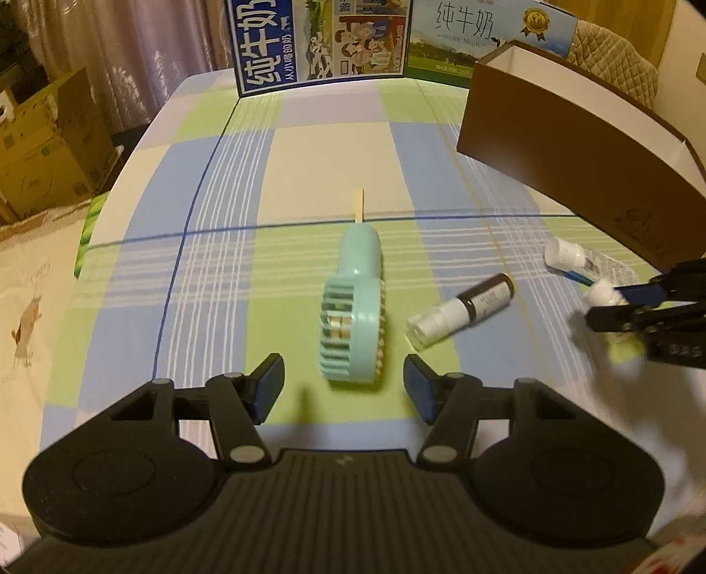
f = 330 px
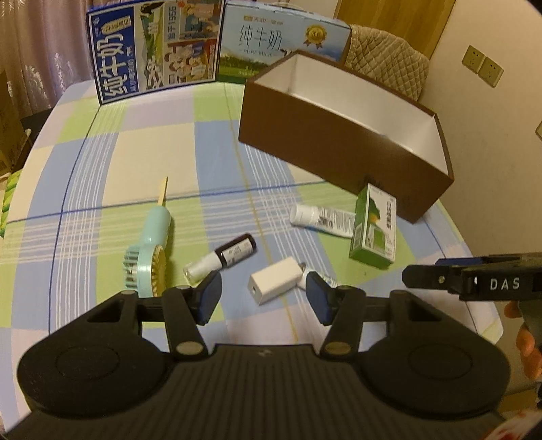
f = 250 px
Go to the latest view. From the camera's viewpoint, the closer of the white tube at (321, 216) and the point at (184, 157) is the white tube at (321, 216).
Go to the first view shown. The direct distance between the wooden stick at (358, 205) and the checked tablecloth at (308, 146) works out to 11.6 centimeters.
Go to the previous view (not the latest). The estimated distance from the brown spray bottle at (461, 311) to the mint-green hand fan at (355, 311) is 8.9 centimeters.
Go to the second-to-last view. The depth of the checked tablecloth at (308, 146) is 35.5 centimeters.
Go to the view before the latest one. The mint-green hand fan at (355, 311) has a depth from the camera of 16.7 centimeters.
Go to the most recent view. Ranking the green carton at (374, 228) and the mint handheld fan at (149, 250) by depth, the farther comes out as the green carton.
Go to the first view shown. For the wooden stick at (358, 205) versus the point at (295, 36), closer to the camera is the wooden stick at (358, 205).
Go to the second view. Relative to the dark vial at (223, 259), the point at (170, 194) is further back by 6.3 centimeters.
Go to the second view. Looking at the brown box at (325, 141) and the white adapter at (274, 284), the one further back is the brown box.
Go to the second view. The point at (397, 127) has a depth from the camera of 49.5 centimeters.
